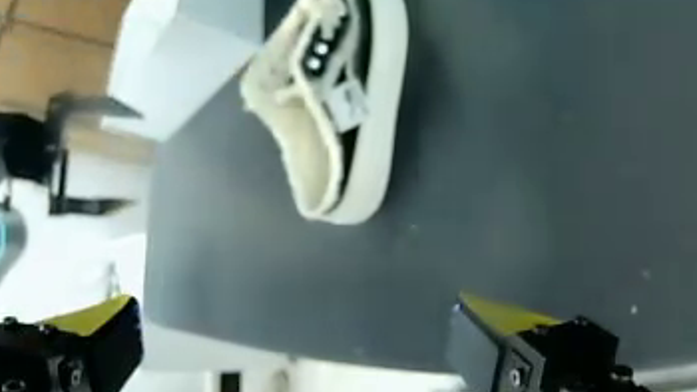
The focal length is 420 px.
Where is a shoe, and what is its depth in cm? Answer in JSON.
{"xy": [337, 92], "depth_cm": 33.0}
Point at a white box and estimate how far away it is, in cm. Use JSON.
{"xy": [188, 12], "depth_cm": 51.7}
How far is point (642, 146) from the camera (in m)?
0.19
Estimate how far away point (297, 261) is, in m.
0.42
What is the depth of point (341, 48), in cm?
34.0
